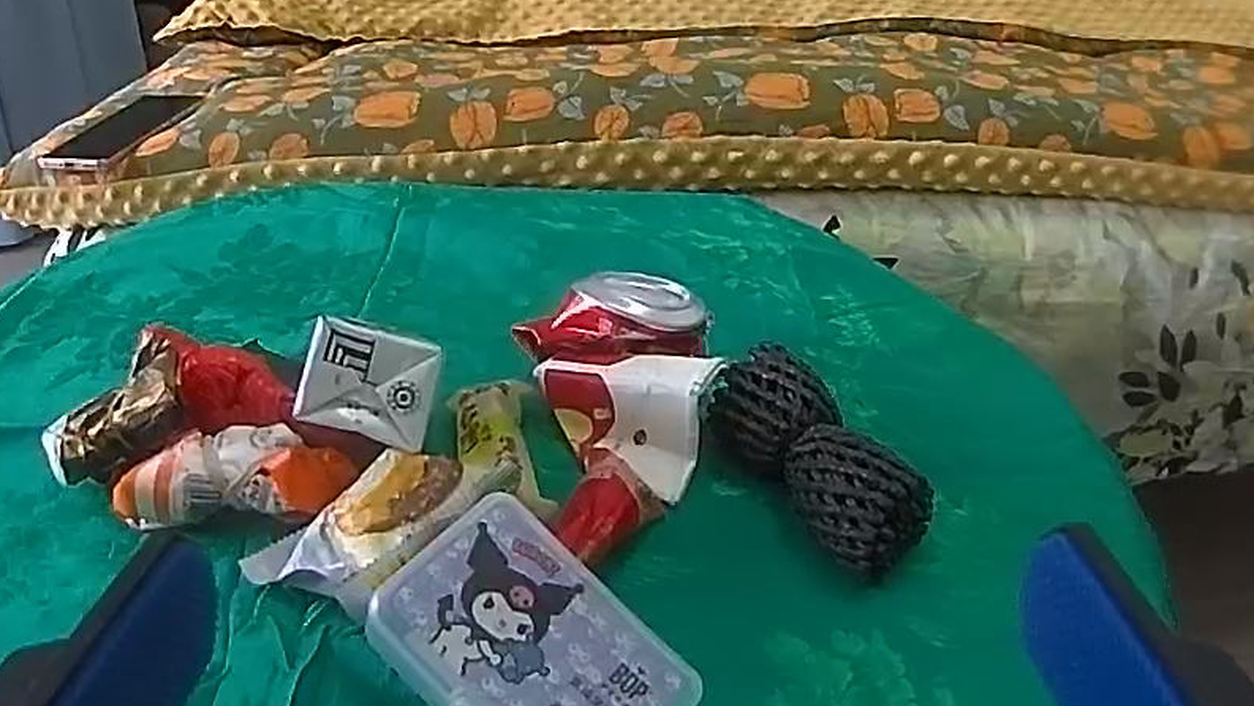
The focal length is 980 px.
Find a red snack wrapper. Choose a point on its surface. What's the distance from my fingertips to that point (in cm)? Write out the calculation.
Where the fingertips would meet: pixel (623, 545), depth ≈ 12.9 cm
Red snack wrapper: pixel (617, 314), depth ≈ 43.9 cm
Forward = object depth - fingertip depth = 43.9 - 12.9 = 31.0 cm
Right of the fingertips ≈ 0.0 cm
Down from the fingertips ≈ -2.0 cm
Straight-line distance = sqrt(forward^2 + right^2 + down^2) = sqrt(31.0^2 + 0.0^2 + (-2.0)^2) = 31.1 cm
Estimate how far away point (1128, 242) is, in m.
0.71
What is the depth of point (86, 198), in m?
0.69
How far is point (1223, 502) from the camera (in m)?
1.01
